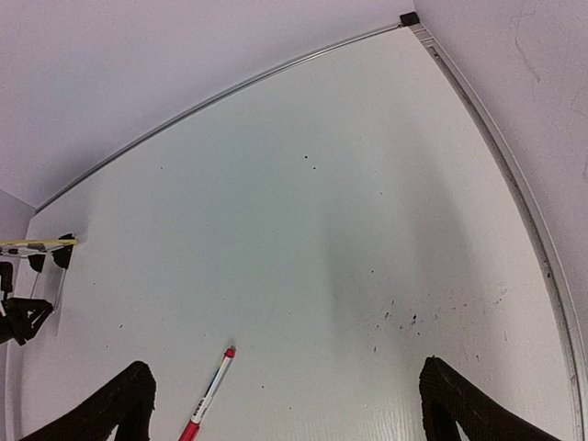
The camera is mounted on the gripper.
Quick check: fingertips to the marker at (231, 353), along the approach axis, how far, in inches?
Along the tool axis, the marker at (231, 353) sits beyond the tool tip by 6.4 in.
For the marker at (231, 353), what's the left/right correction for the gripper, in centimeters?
The side-to-side move that centers the gripper on the marker at (231, 353) is 6.2 cm to the left.
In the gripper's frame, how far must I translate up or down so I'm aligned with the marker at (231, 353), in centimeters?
The TCP, moving up or down in the gripper frame to center on the marker at (231, 353), needs to go 18.5 cm down.
